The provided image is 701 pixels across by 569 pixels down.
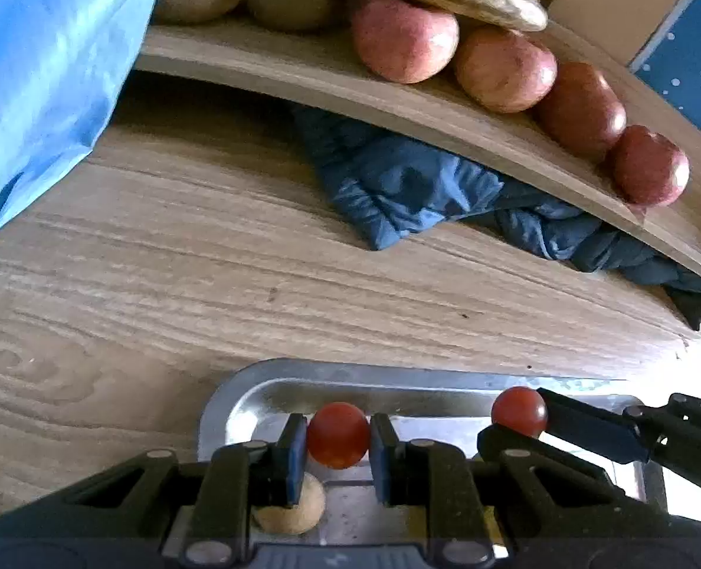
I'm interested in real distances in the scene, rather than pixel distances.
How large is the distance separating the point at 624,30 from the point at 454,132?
0.20m

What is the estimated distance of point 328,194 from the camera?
0.849 feet

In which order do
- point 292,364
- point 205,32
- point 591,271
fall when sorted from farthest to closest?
point 591,271 > point 205,32 > point 292,364

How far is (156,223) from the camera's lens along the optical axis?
0.22 m

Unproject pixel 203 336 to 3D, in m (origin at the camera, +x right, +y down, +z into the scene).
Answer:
(-0.069, 0.024, 0.196)

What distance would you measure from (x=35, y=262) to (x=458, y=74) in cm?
27.3

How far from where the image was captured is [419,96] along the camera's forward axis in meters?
0.25

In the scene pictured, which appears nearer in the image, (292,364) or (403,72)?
(292,364)

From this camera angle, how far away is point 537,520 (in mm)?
63

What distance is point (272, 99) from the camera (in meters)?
0.30

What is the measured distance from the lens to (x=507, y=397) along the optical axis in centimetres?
16.2

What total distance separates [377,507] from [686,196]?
0.42m

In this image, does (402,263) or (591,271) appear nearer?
(402,263)

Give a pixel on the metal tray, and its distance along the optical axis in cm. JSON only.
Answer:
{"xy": [392, 378], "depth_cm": 20.1}

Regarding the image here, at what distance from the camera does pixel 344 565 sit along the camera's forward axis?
52 millimetres

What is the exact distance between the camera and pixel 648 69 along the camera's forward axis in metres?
0.28

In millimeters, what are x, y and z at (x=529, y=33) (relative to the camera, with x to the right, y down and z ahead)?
(129, -184, 260)

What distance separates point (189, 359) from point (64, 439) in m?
0.07
